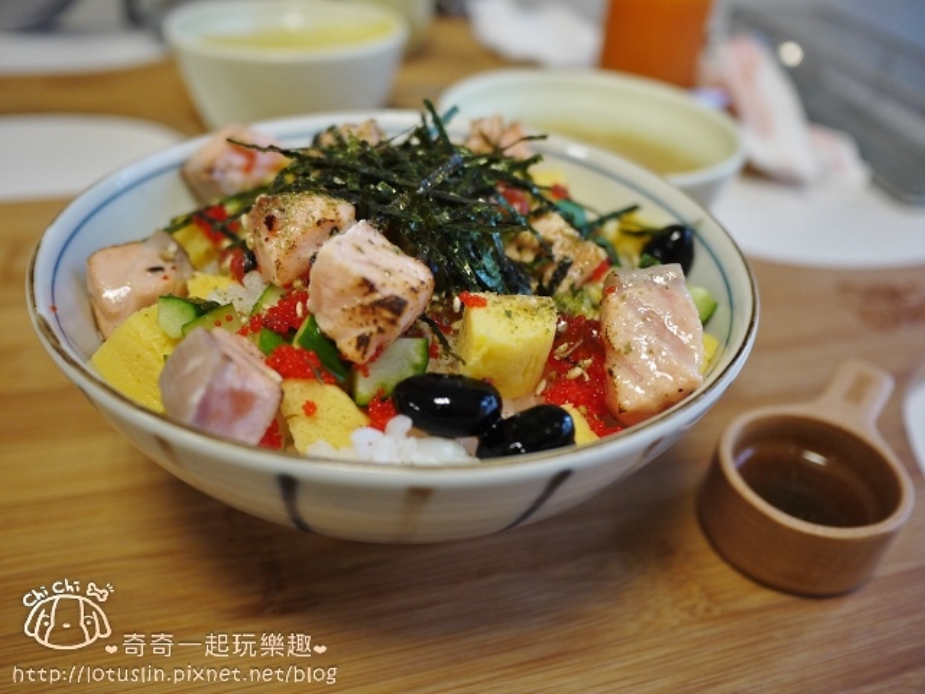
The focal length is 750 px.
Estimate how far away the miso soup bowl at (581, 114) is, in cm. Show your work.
Edges: (467, 77), (739, 172)
Physical span: about 12.7 cm
Span in the image = sqrt((739 - 467)^2 + (172 - 77)^2) = 288 px
Depth = focal length * physical span / span in the image = 750 * 12.7 / 288 = 33.1 cm
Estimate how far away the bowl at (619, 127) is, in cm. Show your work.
Edges: (467, 77), (739, 172)
Physical span: about 12.7 cm
Span in the image = sqrt((739 - 467)^2 + (172 - 77)^2) = 288 px
Depth = focal length * physical span / span in the image = 750 * 12.7 / 288 = 33.1 cm
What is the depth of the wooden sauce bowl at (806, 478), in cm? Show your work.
Edges: (848, 361), (848, 592)
Physical span: about 7.2 cm
Span in the image = 592 - 361 = 231 px
Depth = focal length * physical span / span in the image = 750 * 7.2 / 231 = 23.4 cm
